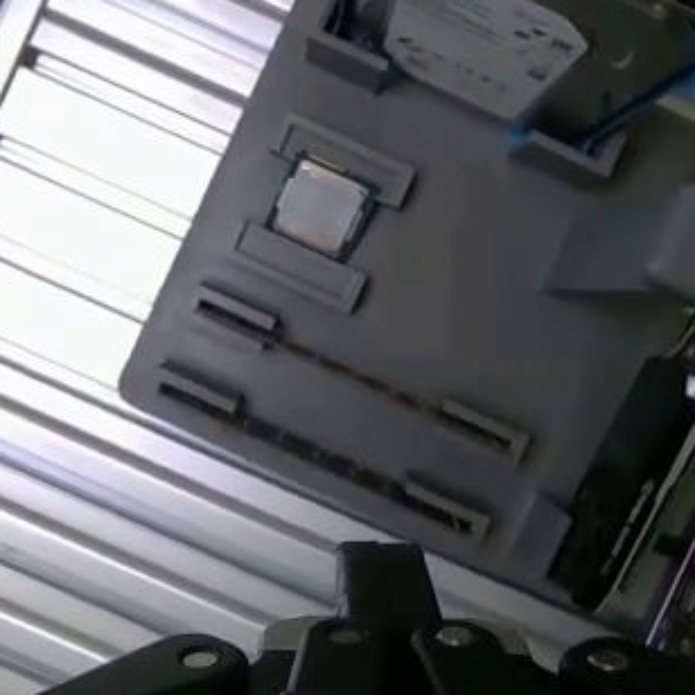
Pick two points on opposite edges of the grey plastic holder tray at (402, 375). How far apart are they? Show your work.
Actual size: about 16.8 cm
Edge pixels: (338, 506), (508, 142)
Apparent size = sqrt((508 - 338)^2 + (506 - 142)^2) = 402 px
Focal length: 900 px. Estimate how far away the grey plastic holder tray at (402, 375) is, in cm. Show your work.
Depth = focal length * actual size / apparent size = 900 * 16.8 / 402 = 37.6 cm
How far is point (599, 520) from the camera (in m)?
0.318
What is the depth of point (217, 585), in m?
0.380
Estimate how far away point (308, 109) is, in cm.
37.1
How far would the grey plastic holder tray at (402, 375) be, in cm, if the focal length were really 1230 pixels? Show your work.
Depth = focal length * actual size / apparent size = 1230 * 16.8 / 402 = 51.4 cm
